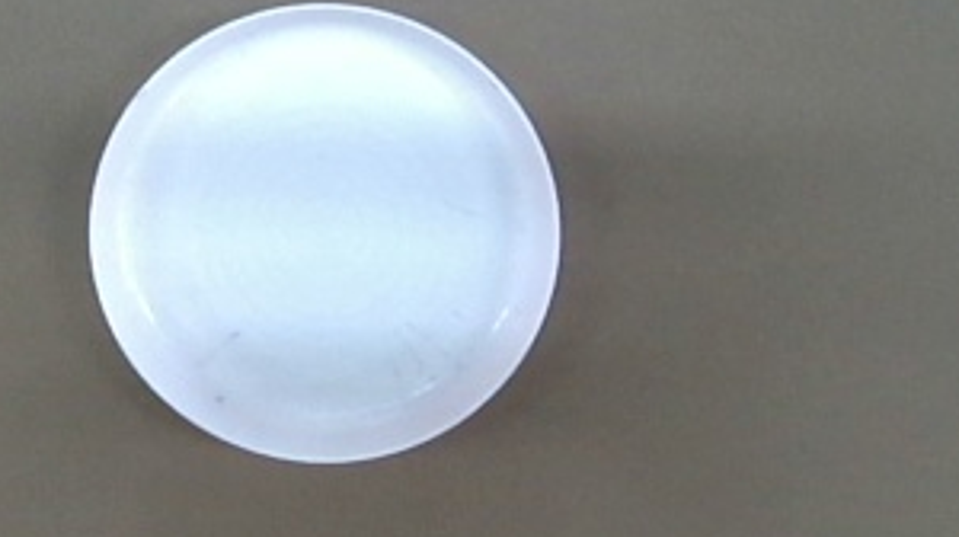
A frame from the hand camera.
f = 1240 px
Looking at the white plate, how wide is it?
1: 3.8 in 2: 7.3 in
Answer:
2
